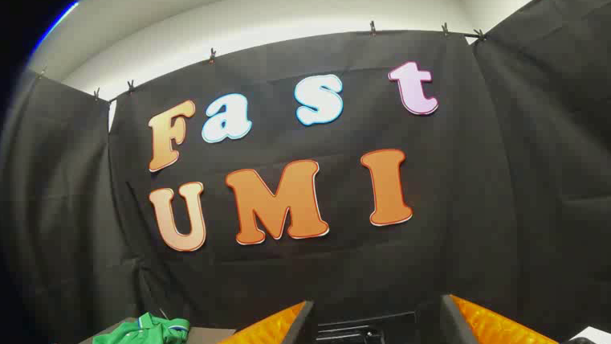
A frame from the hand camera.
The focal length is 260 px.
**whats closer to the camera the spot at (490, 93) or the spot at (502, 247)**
the spot at (502, 247)

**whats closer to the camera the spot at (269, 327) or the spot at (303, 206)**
the spot at (269, 327)

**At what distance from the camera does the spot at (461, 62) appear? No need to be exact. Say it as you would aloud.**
one hundred centimetres

